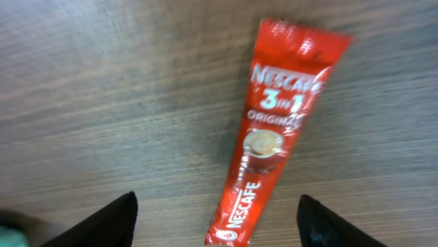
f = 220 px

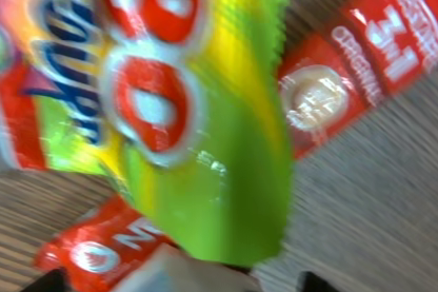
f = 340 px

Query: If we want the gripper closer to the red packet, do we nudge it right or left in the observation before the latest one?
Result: Right
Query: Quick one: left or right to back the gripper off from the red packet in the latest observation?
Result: Left
